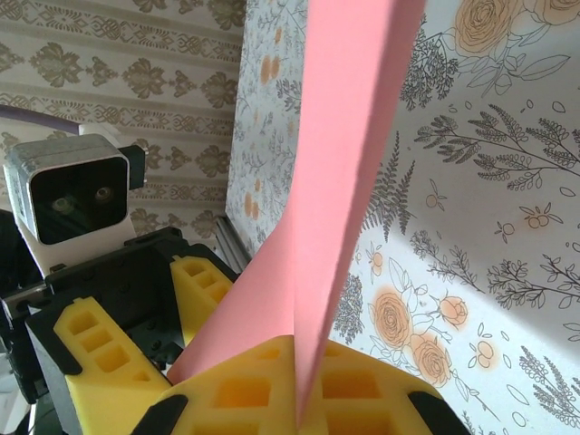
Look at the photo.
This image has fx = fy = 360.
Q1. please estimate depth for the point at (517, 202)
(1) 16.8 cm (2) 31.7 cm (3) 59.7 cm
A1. 1

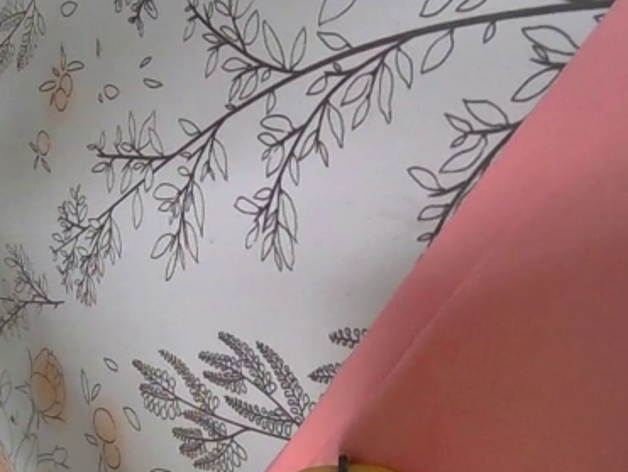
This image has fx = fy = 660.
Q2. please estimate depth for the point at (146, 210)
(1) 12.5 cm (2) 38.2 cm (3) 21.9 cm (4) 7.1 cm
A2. 1

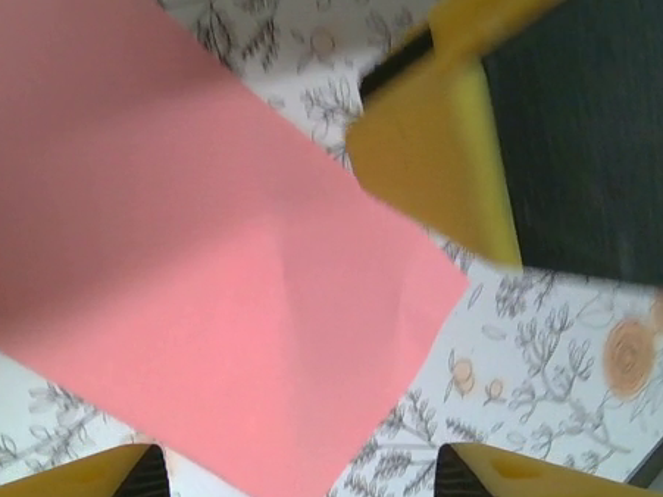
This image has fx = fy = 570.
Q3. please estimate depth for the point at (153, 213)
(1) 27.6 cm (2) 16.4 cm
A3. 2

